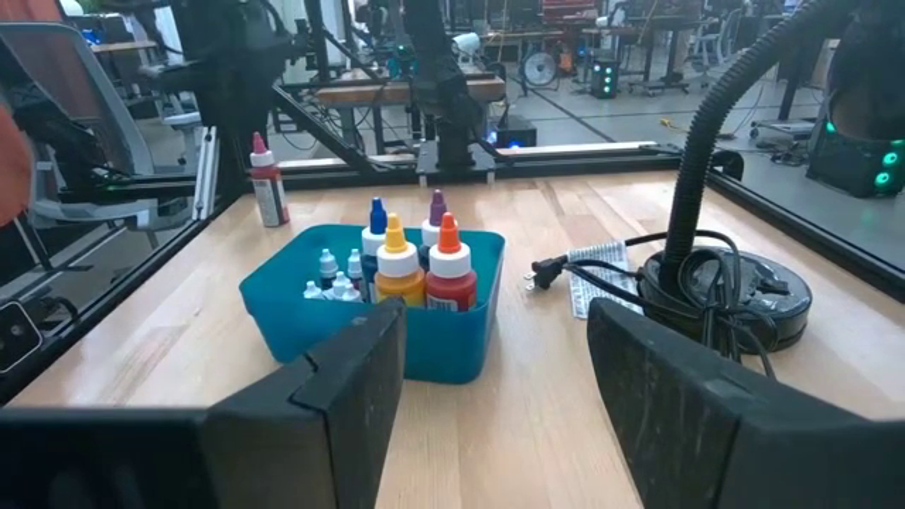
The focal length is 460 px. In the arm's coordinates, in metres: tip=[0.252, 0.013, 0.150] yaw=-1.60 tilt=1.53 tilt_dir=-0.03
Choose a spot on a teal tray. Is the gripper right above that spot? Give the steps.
Teal tray: pixel (297, 320)
Where the gripper would land: below the image
Error right in the image ~ -0.123 m
Error up in the image ~ 0.176 m
Image right, in the arm's axes = (cos(yaw), sin(yaw)) = (cos(-1.60), sin(-1.60)) = (-0.029, -1.000)
Image up, in the arm's axes = (-sin(yaw), cos(yaw)) = (1.000, -0.029)
Move = error right * image right + error up * image up = -0.123 * (-0.029, -1.000) + 0.176 * (1.000, -0.029) = (0.180, 0.118) m
New position = tip + move = (0.252, 0.013) + (0.180, 0.118) = (0.432, 0.131) m
Distance to move = sqrt(0.180**2 + 0.118**2) = 0.215 m
Lined up (within 0.02 m)? 0.215 >= 0.02, so no
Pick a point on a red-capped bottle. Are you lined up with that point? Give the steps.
Red-capped bottle: pixel (450, 284)
Where the gripper would land: below the image
Error right in the image ~ -0.018 m
Error up in the image ~ 0.174 m
Image right, in the arm's axes = (cos(yaw), sin(yaw)) = (cos(-1.60), sin(-1.60)) = (-0.029, -1.000)
Image up, in the arm's axes = (-sin(yaw), cos(yaw)) = (1.000, -0.029)
Move = error right * image right + error up * image up = -0.018 * (-0.029, -1.000) + 0.174 * (1.000, -0.029) = (0.175, 0.013) m
New position = tip + move = (0.252, 0.013) + (0.175, 0.013) = (0.427, 0.026) m
Distance to move = sqrt(0.175**2 + 0.013**2) = 0.175 m
Lined up (within 0.02 m)? 0.175 >= 0.02, so no
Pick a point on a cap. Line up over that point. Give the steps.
Cap: pixel (398, 253)
Where the gripper would land: below the image
Error right in the image ~ -0.051 m
Error up in the image ~ 0.179 m
Image right, in the arm's axes = (cos(yaw), sin(yaw)) = (cos(-1.60), sin(-1.60)) = (-0.029, -1.000)
Image up, in the arm's axes = (-sin(yaw), cos(yaw)) = (1.000, -0.029)
Move = error right * image right + error up * image up = -0.051 * (-0.029, -1.000) + 0.179 * (1.000, -0.029) = (0.180, 0.046) m
New position = tip + move = (0.252, 0.013) + (0.180, 0.046) = (0.432, 0.059) m
Distance to move = sqrt(0.180**2 + 0.046**2) = 0.186 m
Already lined up (within 0.02 m)? 0.186 >= 0.02, so no
